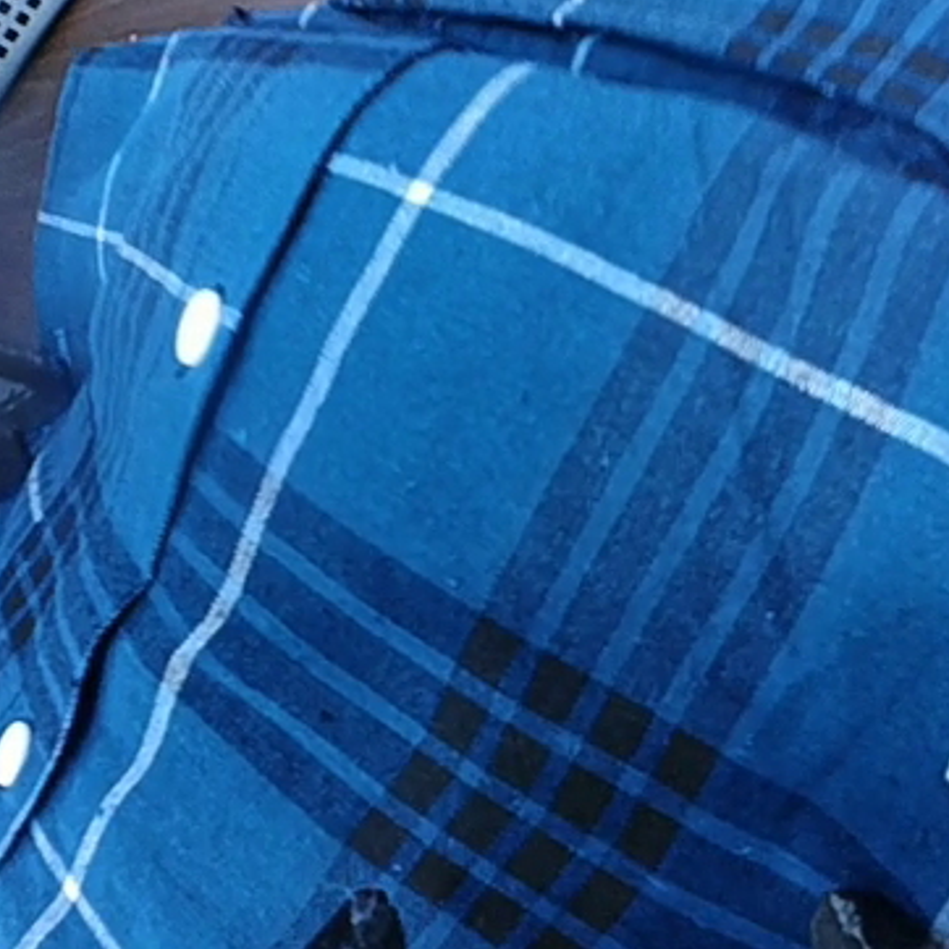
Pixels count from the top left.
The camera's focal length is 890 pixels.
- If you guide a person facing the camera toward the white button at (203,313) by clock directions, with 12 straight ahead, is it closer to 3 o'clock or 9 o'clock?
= 3 o'clock
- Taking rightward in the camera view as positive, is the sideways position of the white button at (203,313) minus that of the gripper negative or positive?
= negative
